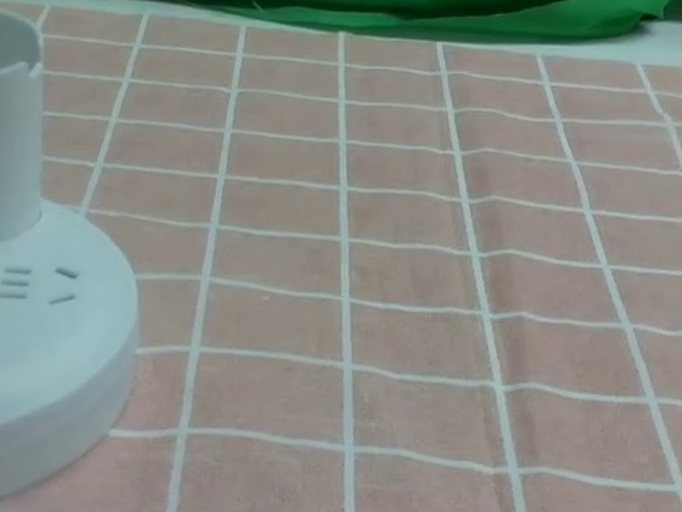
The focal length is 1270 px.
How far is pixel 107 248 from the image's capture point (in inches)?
15.13

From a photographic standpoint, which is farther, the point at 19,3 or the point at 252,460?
the point at 19,3

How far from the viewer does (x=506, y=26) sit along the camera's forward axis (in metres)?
0.619

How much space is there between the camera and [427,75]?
1.872ft

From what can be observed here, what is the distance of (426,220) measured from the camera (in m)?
0.471

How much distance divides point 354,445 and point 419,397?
3.2 centimetres

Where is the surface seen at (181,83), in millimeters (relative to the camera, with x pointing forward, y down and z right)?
(536, -72, -67)

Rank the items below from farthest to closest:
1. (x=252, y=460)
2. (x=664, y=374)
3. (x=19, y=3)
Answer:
(x=19, y=3), (x=664, y=374), (x=252, y=460)

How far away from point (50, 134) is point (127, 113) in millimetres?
35

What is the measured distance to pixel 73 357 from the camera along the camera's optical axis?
337mm

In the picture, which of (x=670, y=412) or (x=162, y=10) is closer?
(x=670, y=412)

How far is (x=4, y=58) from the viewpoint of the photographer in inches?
14.49

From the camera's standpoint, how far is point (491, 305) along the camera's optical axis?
0.430 meters

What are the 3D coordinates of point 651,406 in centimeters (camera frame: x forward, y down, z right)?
(39.7, 4.6, 9.4)

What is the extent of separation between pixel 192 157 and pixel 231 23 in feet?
0.410

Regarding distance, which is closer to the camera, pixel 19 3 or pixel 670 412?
pixel 670 412

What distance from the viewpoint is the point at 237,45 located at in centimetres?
57.3

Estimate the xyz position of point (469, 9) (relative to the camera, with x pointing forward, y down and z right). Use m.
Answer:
(0.626, -0.119, 0.062)

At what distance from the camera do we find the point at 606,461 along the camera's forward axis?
1.226 feet

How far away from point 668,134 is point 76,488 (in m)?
0.318

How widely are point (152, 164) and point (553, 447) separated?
19.1 cm

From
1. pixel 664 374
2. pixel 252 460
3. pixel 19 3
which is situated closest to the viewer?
pixel 252 460

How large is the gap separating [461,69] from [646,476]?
257 mm
